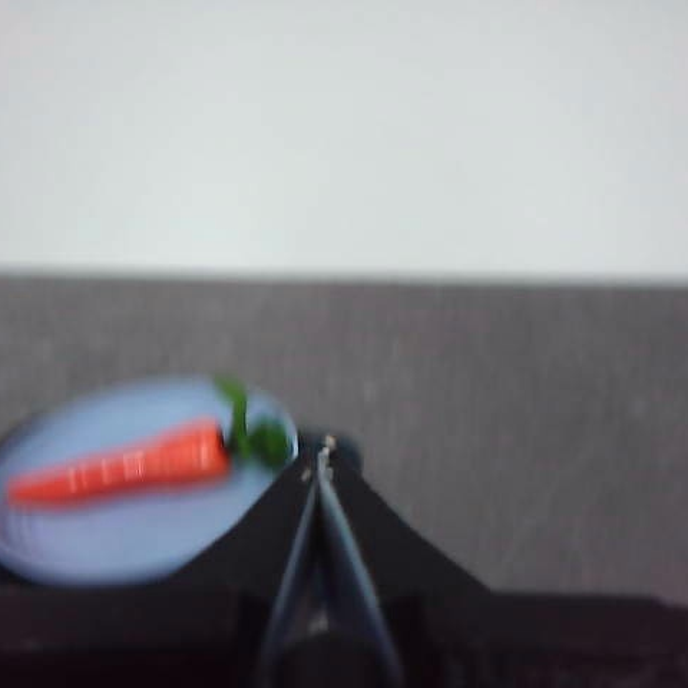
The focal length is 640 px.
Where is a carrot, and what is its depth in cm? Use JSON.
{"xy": [187, 455], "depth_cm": 42.0}
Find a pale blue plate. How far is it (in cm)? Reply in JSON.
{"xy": [132, 538], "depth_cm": 39.9}
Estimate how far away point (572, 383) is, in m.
0.555
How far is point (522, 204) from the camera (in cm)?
73.7
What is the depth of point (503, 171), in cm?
72.4
